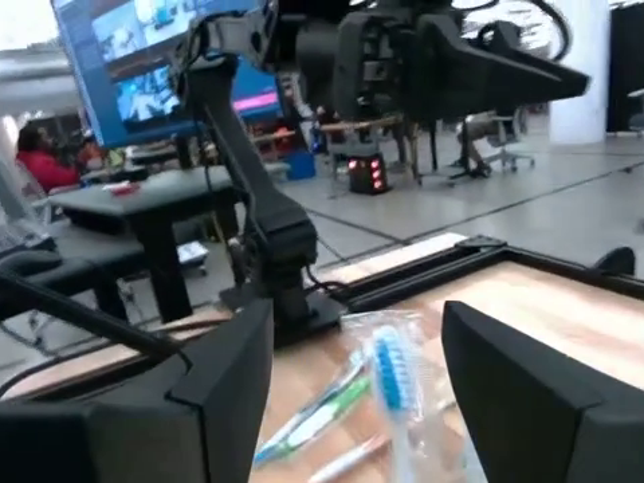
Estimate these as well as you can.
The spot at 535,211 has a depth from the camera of 3803 millimeters.
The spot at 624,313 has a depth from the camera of 501 millimeters.
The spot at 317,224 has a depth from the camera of 4412 millimeters.
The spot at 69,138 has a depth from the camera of 3783 millimeters.
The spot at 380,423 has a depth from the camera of 390 millimeters.
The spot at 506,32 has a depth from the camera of 282 millimeters.
